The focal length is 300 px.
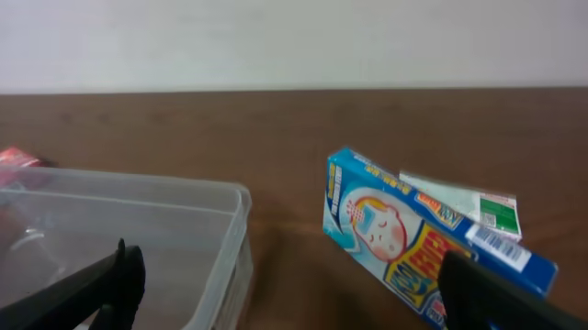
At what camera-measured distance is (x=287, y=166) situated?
41.1cm

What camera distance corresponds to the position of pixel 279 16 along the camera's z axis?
490 millimetres

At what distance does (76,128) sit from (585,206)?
744 mm

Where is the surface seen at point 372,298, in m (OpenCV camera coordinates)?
(0.074, 0.123, 0.270)

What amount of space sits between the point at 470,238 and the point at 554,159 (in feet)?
0.985

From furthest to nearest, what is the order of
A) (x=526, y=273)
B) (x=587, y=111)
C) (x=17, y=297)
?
(x=587, y=111), (x=17, y=297), (x=526, y=273)

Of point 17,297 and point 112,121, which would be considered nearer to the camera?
point 17,297

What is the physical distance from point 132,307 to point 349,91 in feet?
1.698

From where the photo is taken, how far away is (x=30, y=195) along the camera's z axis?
301 millimetres

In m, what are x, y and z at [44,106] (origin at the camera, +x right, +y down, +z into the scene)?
(-0.504, -0.117, 0.602)

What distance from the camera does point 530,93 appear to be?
0.498 meters

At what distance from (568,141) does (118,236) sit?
58.4 cm

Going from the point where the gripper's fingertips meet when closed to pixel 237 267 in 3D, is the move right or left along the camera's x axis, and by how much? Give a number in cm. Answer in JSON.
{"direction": "left", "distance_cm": 4.2}

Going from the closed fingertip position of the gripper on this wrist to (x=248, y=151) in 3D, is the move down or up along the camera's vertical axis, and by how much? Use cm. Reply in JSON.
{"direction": "up", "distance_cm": 5.3}

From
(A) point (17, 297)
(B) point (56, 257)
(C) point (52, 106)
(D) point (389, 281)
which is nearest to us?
(D) point (389, 281)

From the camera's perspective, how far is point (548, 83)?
1.717 ft

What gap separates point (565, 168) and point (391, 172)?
21.2cm

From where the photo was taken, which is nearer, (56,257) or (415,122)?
(56,257)

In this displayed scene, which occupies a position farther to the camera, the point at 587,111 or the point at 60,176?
the point at 587,111

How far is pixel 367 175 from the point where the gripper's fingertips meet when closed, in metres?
0.159

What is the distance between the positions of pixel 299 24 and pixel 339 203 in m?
0.346

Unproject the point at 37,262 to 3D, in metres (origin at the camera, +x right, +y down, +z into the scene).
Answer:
(-0.280, 0.109, 0.325)

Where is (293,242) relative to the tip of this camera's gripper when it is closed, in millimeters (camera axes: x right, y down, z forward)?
(3, 50, 226)

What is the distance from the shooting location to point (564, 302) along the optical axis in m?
0.254

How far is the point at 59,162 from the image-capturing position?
45.9 centimetres

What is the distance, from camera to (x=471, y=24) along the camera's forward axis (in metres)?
0.472

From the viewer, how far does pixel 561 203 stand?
0.329 m
